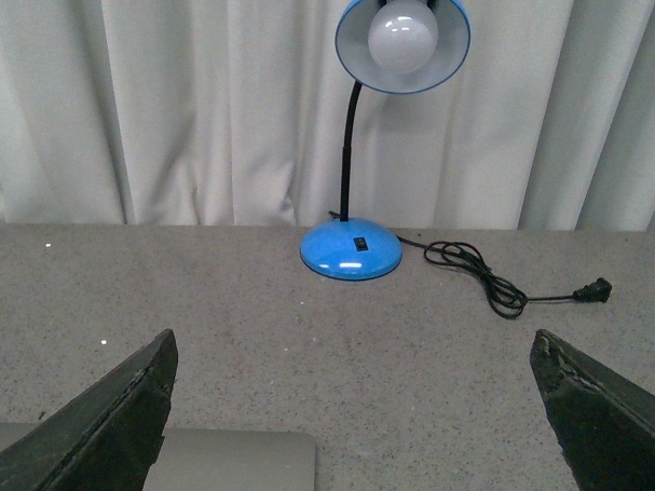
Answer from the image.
Query: I need the approach-axis distance from the fingertips to the blue desk lamp at (404,30).
a) 32 centimetres
b) 66 centimetres
Result: a
Query: The gripper must shift which way to line up with the blue desk lamp at (404,30), left or right?
a) right
b) left
Result: a
Query: vertical distance from gripper axis to the blue desk lamp at (404,30) (gripper frame)?
a) 5 centimetres down
b) 5 centimetres up
Result: b
